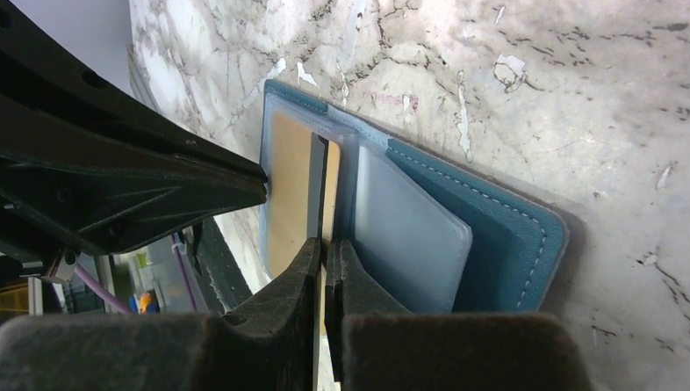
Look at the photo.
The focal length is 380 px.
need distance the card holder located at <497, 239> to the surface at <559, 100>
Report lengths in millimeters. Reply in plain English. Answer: I get 36 mm.
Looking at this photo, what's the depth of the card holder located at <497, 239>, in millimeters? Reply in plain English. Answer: It's about 96 mm away.
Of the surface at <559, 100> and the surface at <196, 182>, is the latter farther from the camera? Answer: yep
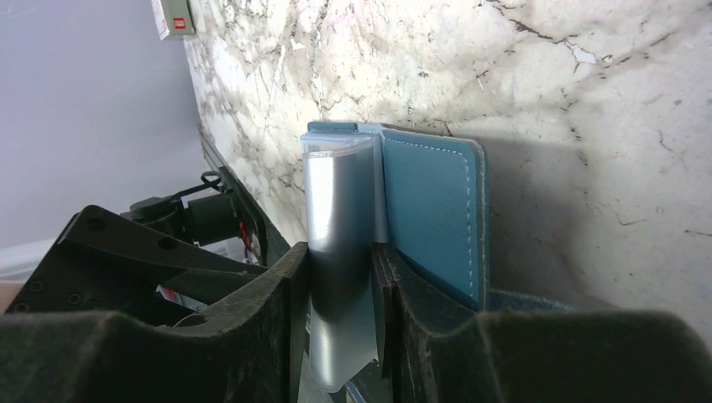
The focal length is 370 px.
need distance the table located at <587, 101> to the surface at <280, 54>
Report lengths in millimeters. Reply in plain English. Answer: I get 197 mm.
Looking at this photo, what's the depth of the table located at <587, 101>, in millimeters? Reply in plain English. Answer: It's about 80 mm away.
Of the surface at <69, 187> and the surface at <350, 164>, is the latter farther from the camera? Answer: nope
